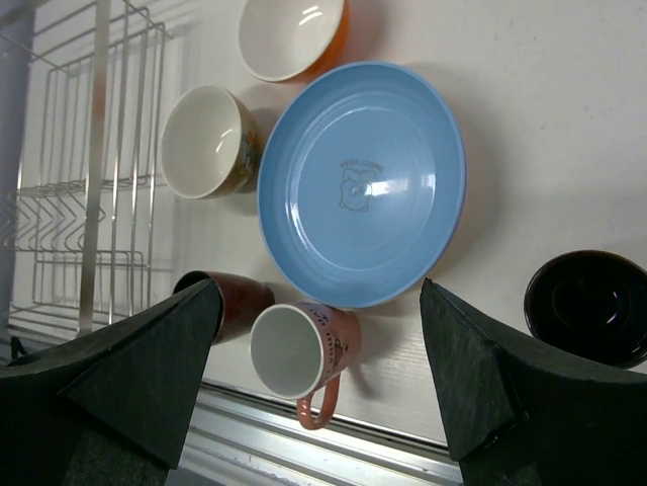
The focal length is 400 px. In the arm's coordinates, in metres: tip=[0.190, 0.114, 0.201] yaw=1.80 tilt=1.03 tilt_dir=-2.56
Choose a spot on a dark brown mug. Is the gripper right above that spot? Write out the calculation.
Dark brown mug: at (246, 298)
Where the gripper would land: (449, 276)
Offset right in the image ≈ -0.168 m
Offset up in the image ≈ -0.022 m
Image right, in the arm's axes = (cos(yaw), sin(yaw)) = (cos(1.80), sin(1.80)) = (-0.227, 0.974)
Image up, in the arm's axes = (-sin(yaw), cos(yaw)) = (-0.974, -0.227)
Move = offset right × image right + offset up × image up = -0.168 × (-0.227, 0.974) + (-0.022) × (-0.974, -0.227) = (0.060, -0.159) m
Goal = tip + move = (0.190, 0.114) + (0.060, -0.159) = (0.250, -0.045) m
Length of the move = √(0.060² + (-0.159)²) = 0.170 m
Lined up (within 0.02 m)? 0.170 ≥ 0.02, so no
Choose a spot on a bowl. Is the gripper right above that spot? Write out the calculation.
Bowl: at (290, 39)
Where the gripper would land: (449, 276)
Offset right in the image ≈ -0.161 m
Offset up in the image ≈ 0.244 m
Image right, in the arm's axes = (cos(yaw), sin(yaw)) = (cos(1.80), sin(1.80)) = (-0.227, 0.974)
Image up, in the arm's axes = (-sin(yaw), cos(yaw)) = (-0.974, -0.227)
Move = offset right × image right + offset up × image up = -0.161 × (-0.227, 0.974) + 0.244 × (-0.974, -0.227) = (-0.201, -0.212) m
Goal = tip + move = (0.190, 0.114) + (-0.201, -0.212) = (-0.011, -0.098) m
Length of the move = √((-0.201)² + (-0.212)²) = 0.292 m
Lined up (within 0.02 m)? 0.292 ≥ 0.02, so no
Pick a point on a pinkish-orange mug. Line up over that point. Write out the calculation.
Pinkish-orange mug: at (304, 343)
Where the gripper would land: (449, 276)
Offset right in the image ≈ -0.106 m
Offset up in the image ≈ -0.056 m
Image right, in the arm's axes = (cos(yaw), sin(yaw)) = (cos(1.80), sin(1.80)) = (-0.227, 0.974)
Image up, in the arm's axes = (-sin(yaw), cos(yaw)) = (-0.974, -0.227)
Move = offset right × image right + offset up × image up = -0.106 × (-0.227, 0.974) + (-0.056) × (-0.974, -0.227) = (0.079, -0.091) m
Goal = tip + move = (0.190, 0.114) + (0.079, -0.091) = (0.269, 0.023) m
Length of the move = √(0.079² + (-0.091)²) = 0.121 m
Lined up before moving (within 0.02 m)? 0.121 ≥ 0.02, so no
